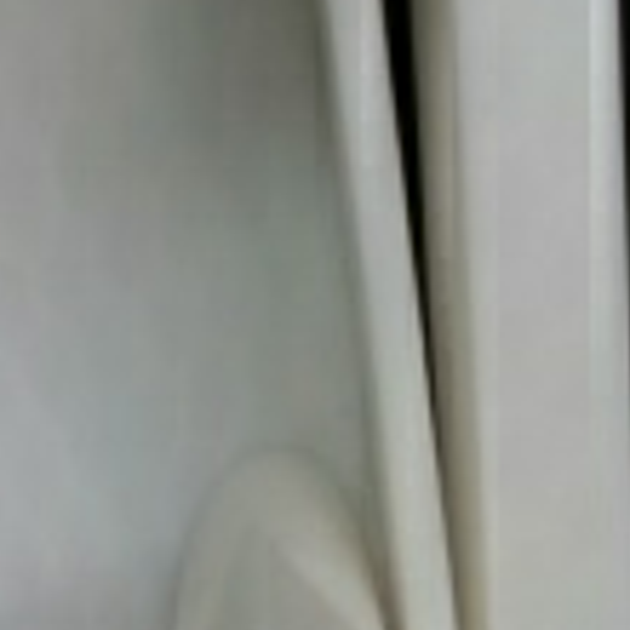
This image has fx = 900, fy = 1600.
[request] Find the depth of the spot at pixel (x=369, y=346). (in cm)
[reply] 13.4
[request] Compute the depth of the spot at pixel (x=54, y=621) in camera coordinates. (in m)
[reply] 0.147
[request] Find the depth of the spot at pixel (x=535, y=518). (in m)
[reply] 0.125
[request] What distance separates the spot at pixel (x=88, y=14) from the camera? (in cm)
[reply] 13.6
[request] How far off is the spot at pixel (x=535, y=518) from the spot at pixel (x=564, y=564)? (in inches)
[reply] 0.2
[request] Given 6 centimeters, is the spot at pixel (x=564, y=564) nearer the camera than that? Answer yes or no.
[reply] No
